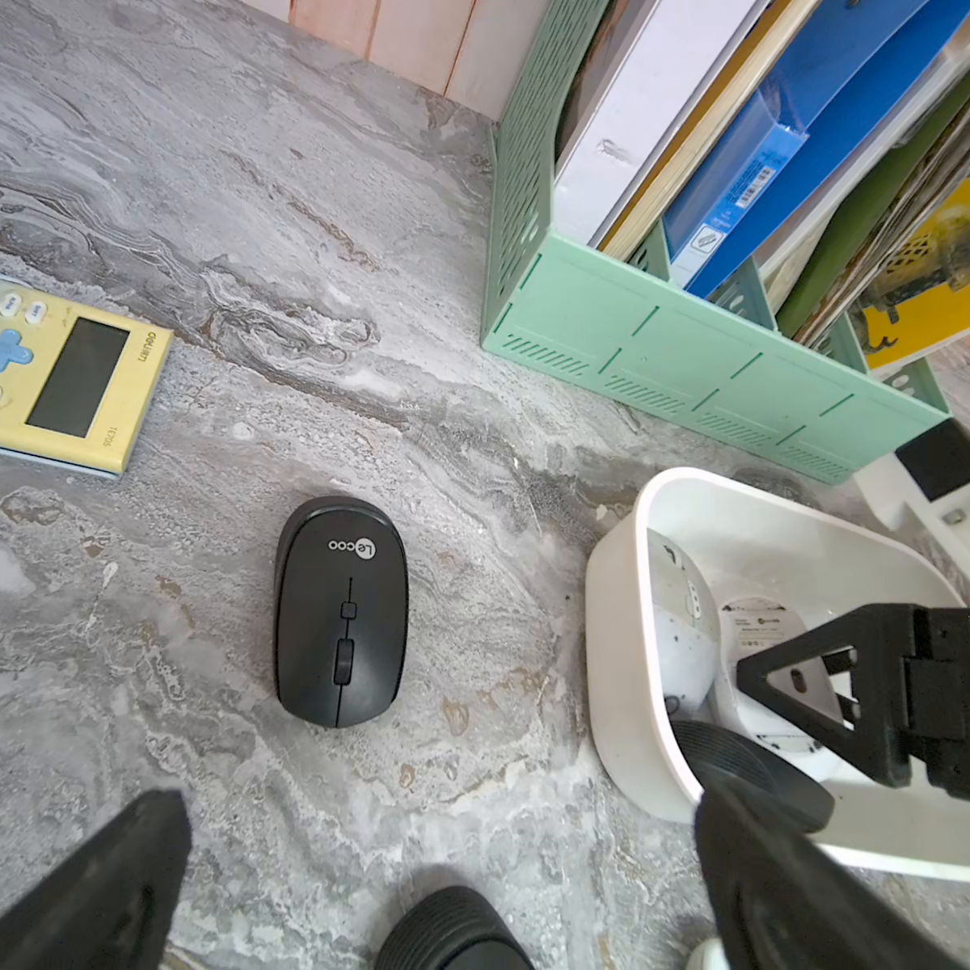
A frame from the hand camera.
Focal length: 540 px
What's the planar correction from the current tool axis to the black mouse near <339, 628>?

4.2 cm to the left and 5.8 cm down

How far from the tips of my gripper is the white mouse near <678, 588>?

21.8 cm

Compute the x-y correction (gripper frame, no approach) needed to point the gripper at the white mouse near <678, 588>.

12.1 cm to the right and 7.6 cm down

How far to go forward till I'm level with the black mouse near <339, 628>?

11.3 cm

